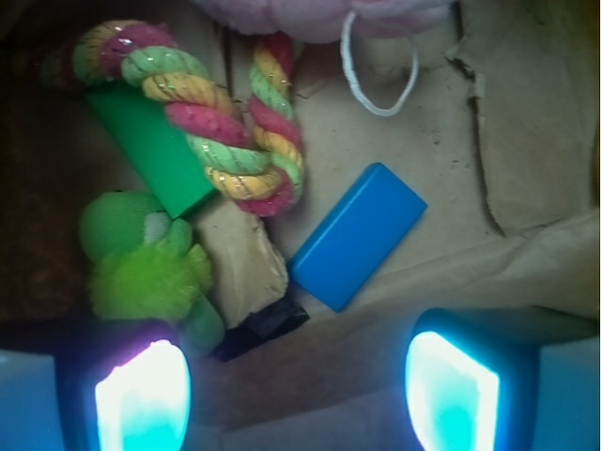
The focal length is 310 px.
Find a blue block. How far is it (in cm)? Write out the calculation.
Pixel: (380, 209)
Edge pixels: (309, 292), (402, 182)
Apparent size = √((402 − 309)² + (292 − 182)²) = 144 px
True size ≈ 6.3 cm
Depth = focal length × true size / apparent size = 310 × 6.3 / 144 = 13.6 cm
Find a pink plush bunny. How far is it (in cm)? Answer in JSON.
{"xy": [312, 21], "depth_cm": 9.2}
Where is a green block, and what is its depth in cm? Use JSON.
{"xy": [155, 146], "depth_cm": 12.2}
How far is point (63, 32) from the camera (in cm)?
12.4
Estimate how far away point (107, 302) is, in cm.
11.1
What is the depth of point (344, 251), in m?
0.14
